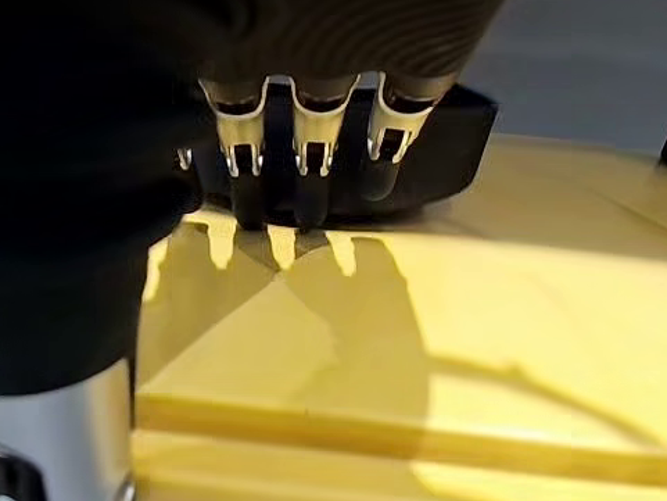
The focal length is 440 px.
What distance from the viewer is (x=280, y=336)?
0.12 m

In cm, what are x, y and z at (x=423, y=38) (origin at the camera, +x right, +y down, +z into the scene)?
(1.6, -3.9, 8.7)

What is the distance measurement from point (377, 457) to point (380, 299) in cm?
5.9

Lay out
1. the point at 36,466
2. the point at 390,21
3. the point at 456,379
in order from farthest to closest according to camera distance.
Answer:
the point at 456,379 > the point at 390,21 > the point at 36,466

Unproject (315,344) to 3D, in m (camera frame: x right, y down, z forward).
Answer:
(-0.005, 0.026, 0.118)

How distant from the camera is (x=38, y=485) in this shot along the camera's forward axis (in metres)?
0.06

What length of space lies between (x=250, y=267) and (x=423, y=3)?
0.10 metres

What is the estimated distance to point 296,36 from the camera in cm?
7.9

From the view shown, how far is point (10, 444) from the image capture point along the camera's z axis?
5.6 centimetres

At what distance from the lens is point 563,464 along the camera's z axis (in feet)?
0.33

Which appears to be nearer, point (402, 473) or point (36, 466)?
point (36, 466)

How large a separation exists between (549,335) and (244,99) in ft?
0.39

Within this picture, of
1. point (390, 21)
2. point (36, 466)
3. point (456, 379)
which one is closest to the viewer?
point (36, 466)

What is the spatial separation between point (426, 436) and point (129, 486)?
6.2cm

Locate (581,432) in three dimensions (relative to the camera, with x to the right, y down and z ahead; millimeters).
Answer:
(55, 41, 103)

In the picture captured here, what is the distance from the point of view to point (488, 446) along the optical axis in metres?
0.10

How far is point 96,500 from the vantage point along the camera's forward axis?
0.07 m

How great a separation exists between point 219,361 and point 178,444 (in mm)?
23

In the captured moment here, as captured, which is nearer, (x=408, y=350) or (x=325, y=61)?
(x=325, y=61)

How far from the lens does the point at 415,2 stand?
0.08m

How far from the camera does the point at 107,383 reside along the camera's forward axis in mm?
60

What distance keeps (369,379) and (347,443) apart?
0.059 ft

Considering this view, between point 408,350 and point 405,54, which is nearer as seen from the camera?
point 405,54
